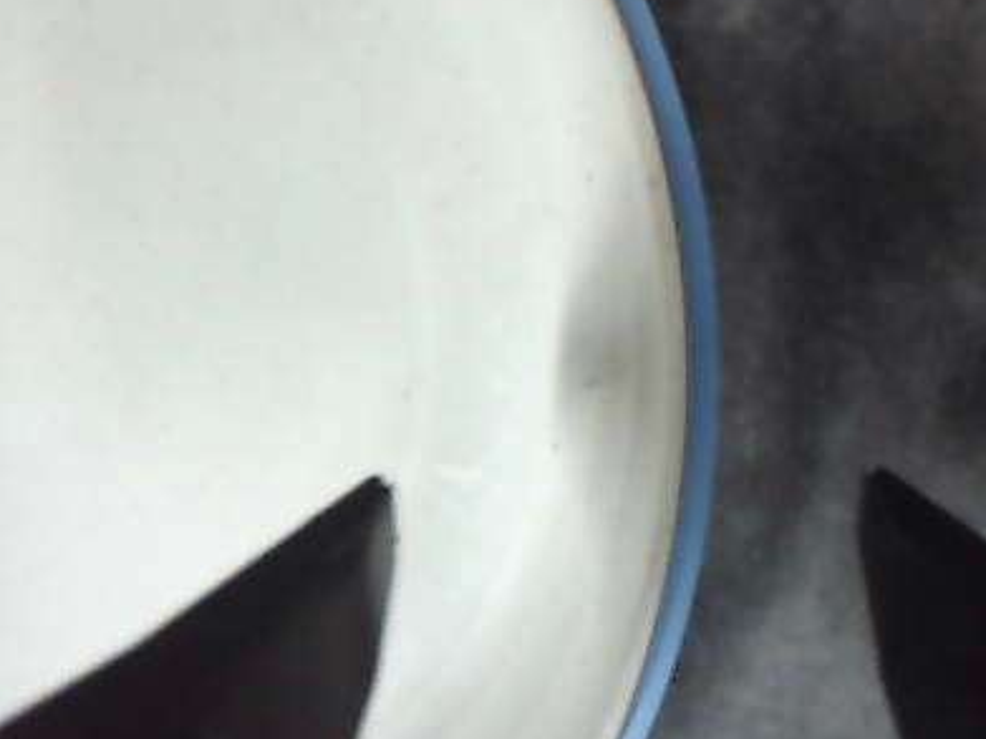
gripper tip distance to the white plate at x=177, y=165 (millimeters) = 89
